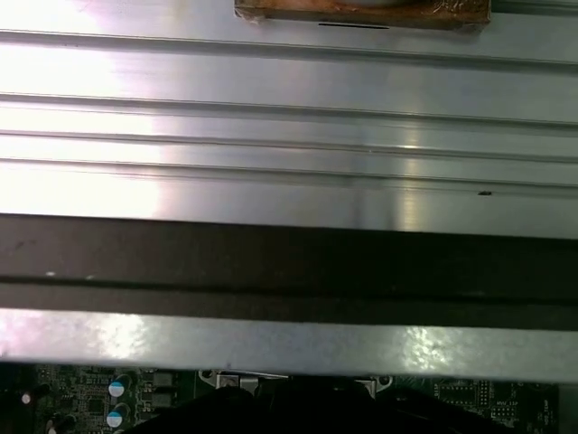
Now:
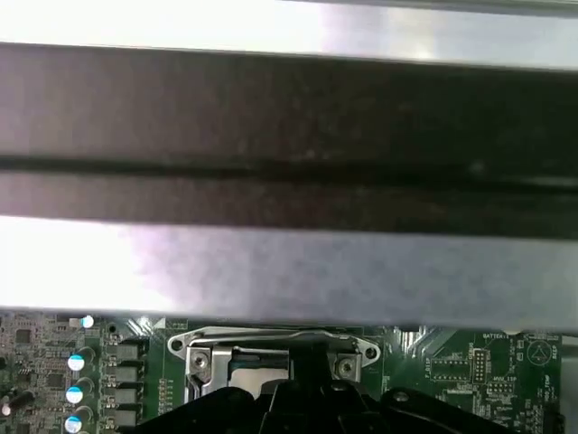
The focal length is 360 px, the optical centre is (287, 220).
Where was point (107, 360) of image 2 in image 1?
[143, 386]
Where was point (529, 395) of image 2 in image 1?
[530, 419]
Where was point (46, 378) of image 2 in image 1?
[87, 403]
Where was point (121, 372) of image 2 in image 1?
[156, 397]
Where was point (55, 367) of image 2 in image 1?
[95, 393]
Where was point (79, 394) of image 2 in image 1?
[119, 419]
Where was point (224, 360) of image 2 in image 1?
[251, 386]
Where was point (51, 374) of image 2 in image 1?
[92, 400]
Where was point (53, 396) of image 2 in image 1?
[92, 420]
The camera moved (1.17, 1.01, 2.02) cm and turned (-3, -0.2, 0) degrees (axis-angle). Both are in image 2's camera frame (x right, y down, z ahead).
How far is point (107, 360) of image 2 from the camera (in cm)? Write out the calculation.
Same point in image 1: (143, 386)
Lens distortion: small
With the camera's turn undone = (143, 386) rotated by (3, 0.2, 0) degrees = (148, 363)
Parallax in x = 148 - 107 = 41 px
Pixels from centre = 148 - 287 = -139 px
Depth = (focal length · move right - pixels from centre · move ahead) / parallax = (360 · 1.17 - (-139) · 2.02) / 41 = (421.2 - (-280.78)) / 41 = 701.98 / 41 = 17.1 cm
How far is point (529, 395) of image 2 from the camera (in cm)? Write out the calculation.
Same point in image 1: (530, 419)
Lens distortion: small
With the camera's turn undone = (530, 419) rotated by (3, 0.2, 0) degrees = (525, 395)
Parallax in x = 525 - 529 = -4 px, too small to triangulate
Depth by eye ≈ 17.6 cm
